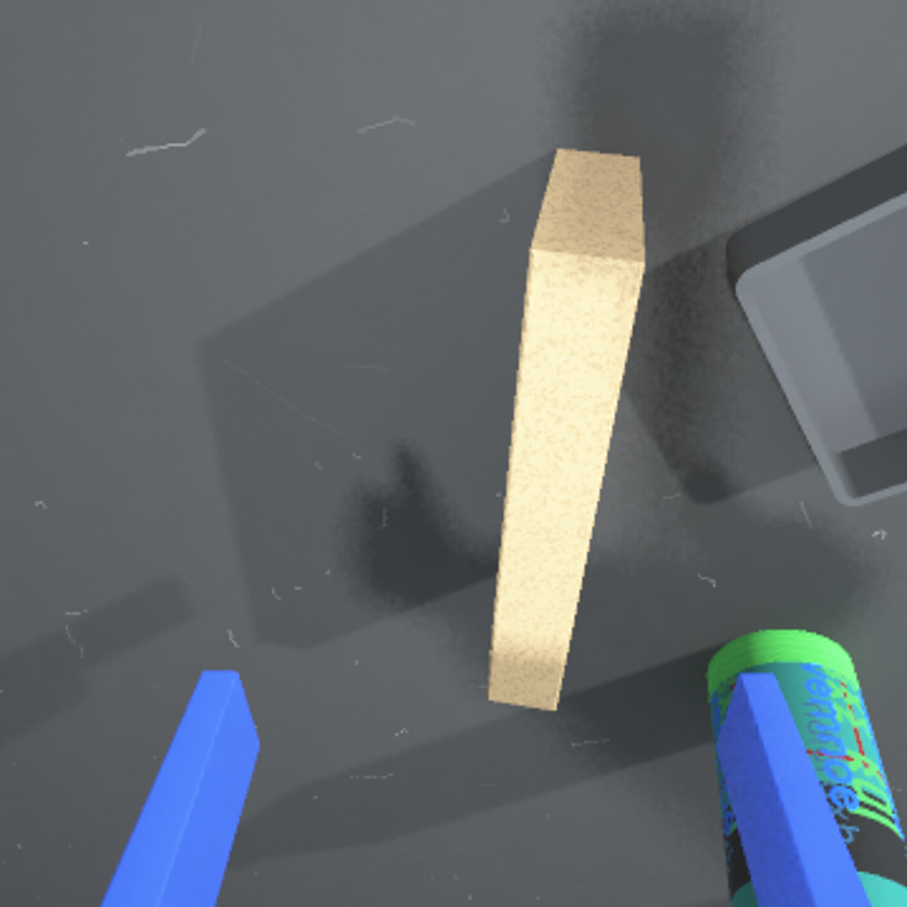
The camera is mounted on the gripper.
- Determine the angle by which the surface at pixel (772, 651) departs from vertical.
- 1°
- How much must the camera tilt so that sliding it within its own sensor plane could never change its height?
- 38°
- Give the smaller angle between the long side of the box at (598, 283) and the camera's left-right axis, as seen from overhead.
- 88°
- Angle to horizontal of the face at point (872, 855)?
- 90°
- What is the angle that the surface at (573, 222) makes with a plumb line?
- 0°
